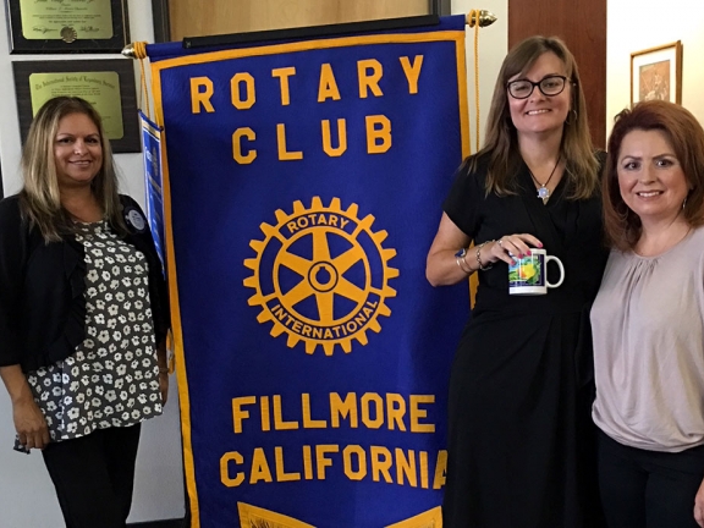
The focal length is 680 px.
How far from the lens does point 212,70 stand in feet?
5.97

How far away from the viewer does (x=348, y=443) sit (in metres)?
1.90

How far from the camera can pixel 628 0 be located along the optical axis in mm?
4270

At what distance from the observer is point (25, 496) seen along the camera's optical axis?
2331 mm

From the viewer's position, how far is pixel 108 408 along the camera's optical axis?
1.68 metres

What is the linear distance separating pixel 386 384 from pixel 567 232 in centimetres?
68

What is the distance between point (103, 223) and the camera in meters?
1.72

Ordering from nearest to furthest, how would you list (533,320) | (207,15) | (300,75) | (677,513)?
1. (677,513)
2. (533,320)
3. (300,75)
4. (207,15)

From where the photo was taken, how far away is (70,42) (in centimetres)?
212

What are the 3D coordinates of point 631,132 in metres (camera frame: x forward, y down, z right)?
(1.30, -0.25, 0.54)

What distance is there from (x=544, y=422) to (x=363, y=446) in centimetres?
59

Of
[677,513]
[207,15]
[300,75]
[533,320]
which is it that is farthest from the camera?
[207,15]

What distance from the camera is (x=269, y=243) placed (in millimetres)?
1856

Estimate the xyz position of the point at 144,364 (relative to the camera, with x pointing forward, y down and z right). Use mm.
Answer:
(1731, 256, -527)

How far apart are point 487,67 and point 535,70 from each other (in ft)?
2.38

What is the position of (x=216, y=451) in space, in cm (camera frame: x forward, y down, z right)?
(192, 53, -38)

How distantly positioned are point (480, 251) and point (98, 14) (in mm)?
1441

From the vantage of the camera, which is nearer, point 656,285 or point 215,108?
point 656,285

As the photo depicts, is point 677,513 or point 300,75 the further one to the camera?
point 300,75

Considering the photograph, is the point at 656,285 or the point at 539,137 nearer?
the point at 656,285

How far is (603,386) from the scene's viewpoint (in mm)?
1354

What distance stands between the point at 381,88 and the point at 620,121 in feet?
2.18

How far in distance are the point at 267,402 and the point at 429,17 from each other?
1130 millimetres
